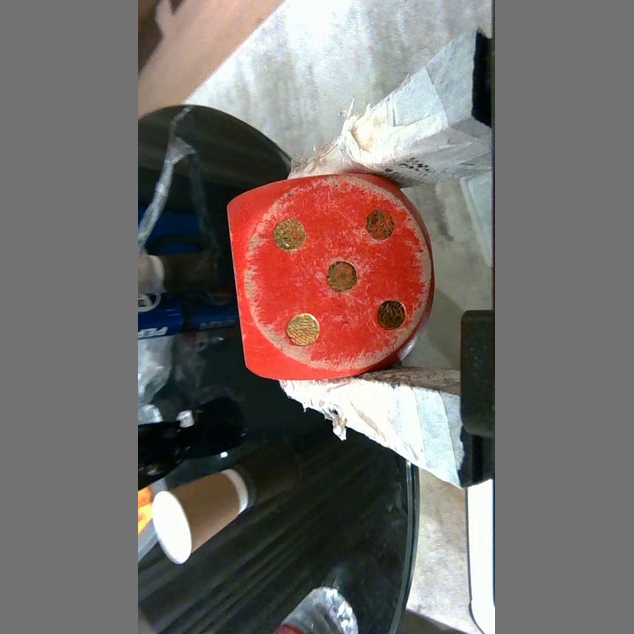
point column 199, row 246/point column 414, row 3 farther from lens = point column 414, row 3
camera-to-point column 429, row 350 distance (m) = 0.743
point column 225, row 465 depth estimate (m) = 0.502
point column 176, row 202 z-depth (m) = 0.517
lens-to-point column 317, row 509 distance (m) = 0.398
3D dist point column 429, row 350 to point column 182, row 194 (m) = 0.545
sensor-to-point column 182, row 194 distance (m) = 0.506
